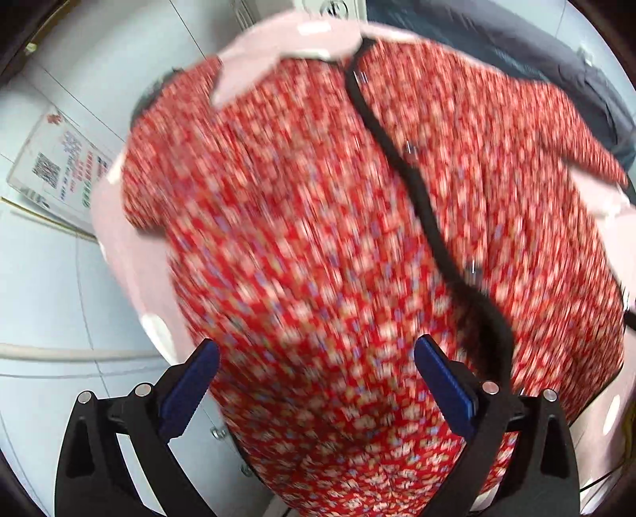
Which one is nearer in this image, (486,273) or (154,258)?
(486,273)

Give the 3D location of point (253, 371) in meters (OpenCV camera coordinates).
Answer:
(-0.052, 0.085, 0.177)

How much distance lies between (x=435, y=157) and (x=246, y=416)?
291 mm

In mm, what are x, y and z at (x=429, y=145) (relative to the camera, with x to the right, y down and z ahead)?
(112, -120, 205)

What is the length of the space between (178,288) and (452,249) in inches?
9.73

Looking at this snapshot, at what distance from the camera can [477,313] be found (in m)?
0.159

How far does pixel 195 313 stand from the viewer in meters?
0.193

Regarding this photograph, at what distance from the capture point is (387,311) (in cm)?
17.8

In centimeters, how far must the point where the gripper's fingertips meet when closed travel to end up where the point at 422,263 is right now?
10.4

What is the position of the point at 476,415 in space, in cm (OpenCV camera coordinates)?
(5.0, 4.8, 5.4)

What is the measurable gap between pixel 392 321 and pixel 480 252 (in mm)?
97

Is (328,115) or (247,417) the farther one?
(328,115)

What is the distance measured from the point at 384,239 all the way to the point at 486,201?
4.45 inches

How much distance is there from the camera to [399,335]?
0.568 feet

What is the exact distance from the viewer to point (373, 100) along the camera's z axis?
0.234m

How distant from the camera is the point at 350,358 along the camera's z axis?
0.569 ft

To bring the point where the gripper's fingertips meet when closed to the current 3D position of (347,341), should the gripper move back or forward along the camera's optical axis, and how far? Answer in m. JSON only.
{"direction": "forward", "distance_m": 0.046}

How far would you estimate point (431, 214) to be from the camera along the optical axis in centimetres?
18.6

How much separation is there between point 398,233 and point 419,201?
0.116 feet

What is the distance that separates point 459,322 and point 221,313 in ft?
0.642

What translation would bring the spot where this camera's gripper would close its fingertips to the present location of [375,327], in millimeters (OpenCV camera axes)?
(43, 12, 46)

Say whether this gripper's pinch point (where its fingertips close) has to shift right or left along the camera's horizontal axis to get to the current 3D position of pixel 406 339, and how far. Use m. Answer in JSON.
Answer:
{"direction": "right", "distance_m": 0.067}

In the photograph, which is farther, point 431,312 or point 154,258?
point 154,258

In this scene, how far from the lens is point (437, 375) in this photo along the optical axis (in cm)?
8.4

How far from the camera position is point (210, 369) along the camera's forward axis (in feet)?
0.315
